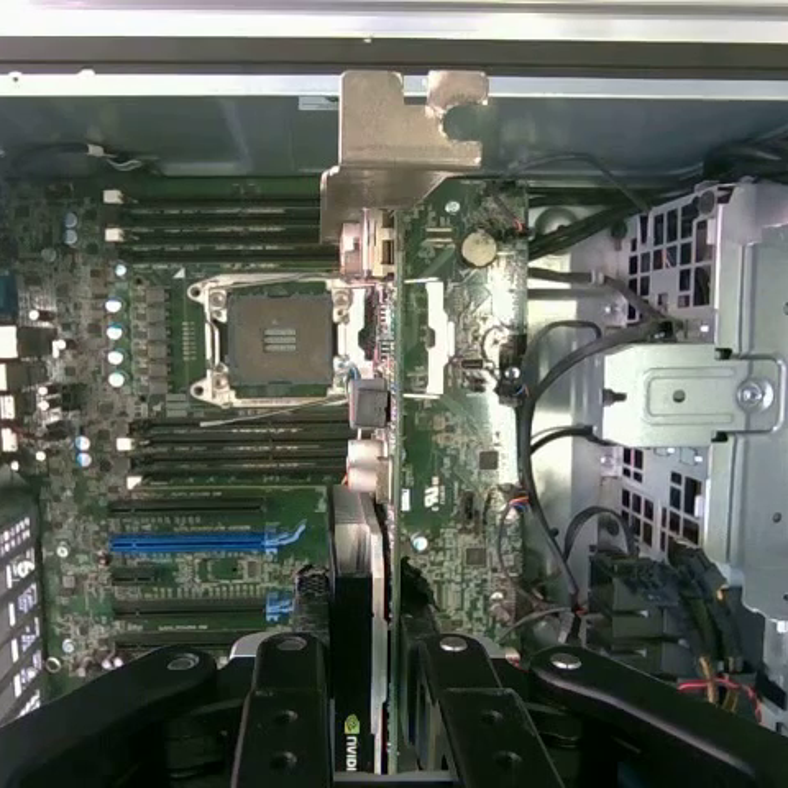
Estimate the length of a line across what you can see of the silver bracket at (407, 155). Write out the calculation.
True size ≈ 2.5 cm
Opposite edges: (340, 155), (480, 155)
Size in pixels = 480 - 340 = 140 px
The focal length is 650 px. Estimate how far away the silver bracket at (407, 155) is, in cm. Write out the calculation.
Distance = focal length × true size / size in pixels = 650 × 2.5 / 140 = 11.6 cm
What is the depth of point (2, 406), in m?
0.351
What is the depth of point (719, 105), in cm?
25.2
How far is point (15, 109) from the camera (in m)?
0.252
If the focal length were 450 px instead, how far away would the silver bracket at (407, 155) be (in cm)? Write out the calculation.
Distance = focal length × true size / size in pixels = 450 × 2.5 / 140 = 8.0 cm
